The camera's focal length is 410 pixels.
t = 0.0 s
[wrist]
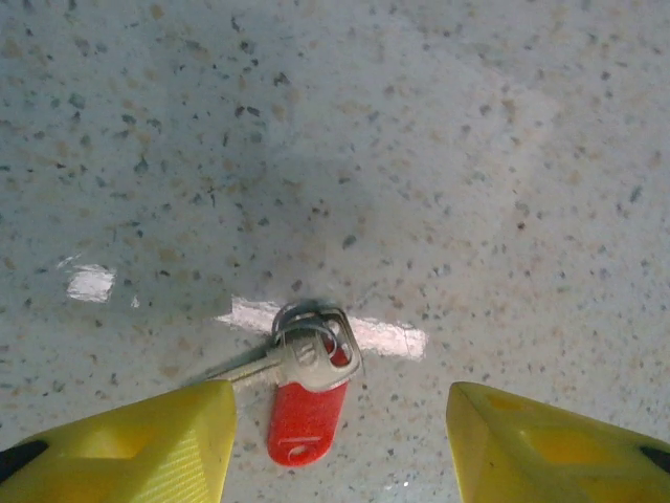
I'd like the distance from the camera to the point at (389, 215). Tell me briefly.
Estimated at 111 millimetres.

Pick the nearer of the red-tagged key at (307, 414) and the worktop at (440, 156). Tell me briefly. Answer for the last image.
The worktop, it seems.

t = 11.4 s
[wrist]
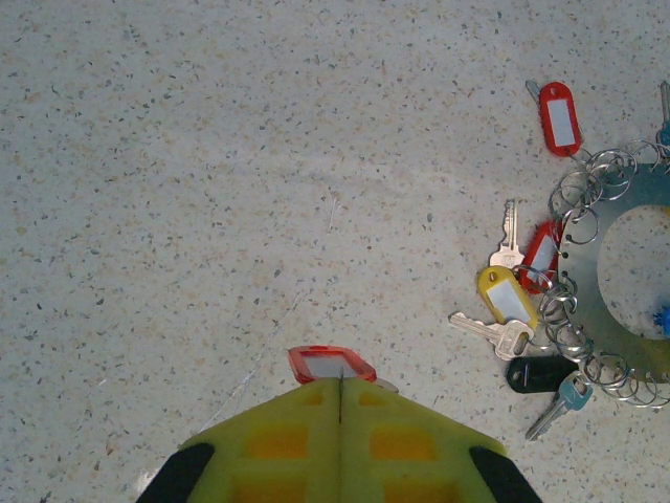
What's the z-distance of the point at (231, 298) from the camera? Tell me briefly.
Looks like 220 millimetres.

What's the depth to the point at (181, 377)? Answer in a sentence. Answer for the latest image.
It's about 213 millimetres away.

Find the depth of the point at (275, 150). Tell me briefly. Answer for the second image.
About 229 millimetres.

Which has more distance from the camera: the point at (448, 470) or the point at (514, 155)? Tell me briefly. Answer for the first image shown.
The point at (448, 470).

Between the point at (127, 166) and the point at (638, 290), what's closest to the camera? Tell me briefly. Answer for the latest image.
The point at (127, 166).

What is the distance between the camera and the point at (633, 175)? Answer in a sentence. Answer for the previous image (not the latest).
The point at (633, 175) sits about 126 millimetres away.

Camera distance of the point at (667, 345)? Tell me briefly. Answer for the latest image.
Close to 259 millimetres.

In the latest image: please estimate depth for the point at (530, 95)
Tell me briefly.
About 260 millimetres from the camera.

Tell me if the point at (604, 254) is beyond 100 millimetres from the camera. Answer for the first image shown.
Yes.

